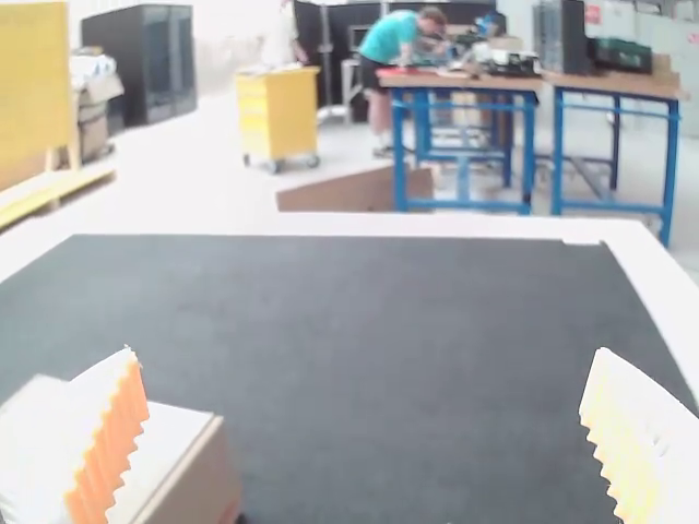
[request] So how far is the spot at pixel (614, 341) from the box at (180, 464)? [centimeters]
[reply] 50 cm.
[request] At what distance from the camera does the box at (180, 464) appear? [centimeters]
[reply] 33 cm.
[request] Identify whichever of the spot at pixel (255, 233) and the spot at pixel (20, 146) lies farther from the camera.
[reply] The spot at pixel (20, 146).
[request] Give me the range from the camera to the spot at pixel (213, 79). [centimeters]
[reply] 722 cm.
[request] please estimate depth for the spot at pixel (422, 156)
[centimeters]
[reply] 435 cm.
